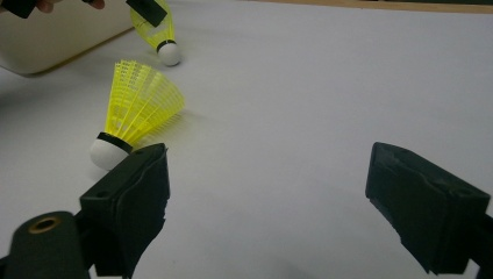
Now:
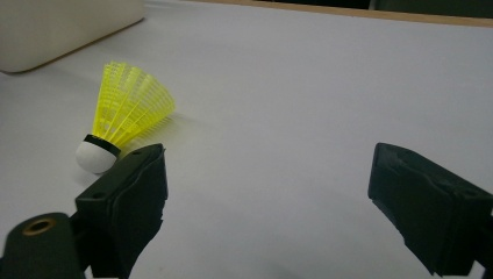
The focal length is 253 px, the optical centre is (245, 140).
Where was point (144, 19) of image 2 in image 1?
hidden
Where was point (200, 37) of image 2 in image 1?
[208, 35]
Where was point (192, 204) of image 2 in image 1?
[201, 198]
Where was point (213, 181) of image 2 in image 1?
[221, 177]
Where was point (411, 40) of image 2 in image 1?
[423, 31]
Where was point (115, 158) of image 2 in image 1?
[127, 155]
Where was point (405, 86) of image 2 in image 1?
[416, 79]
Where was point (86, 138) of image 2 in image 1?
[99, 136]
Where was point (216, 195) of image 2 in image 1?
[225, 190]
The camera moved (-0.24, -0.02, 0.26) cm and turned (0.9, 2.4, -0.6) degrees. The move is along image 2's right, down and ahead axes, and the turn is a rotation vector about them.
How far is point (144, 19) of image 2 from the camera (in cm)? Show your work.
Same point in image 1: hidden, so can't triangulate
Depth ≈ 44.9 cm
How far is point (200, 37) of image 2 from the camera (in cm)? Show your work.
Same point in image 1: (208, 35)
Lens distortion: small
Without the rotation = (208, 35) rotated by (-0.9, -2.4, 0.6) degrees = (198, 38)
Disparity in x = 198 − 200 = -2 px, too small to triangulate
Depth ≈ 36.6 cm
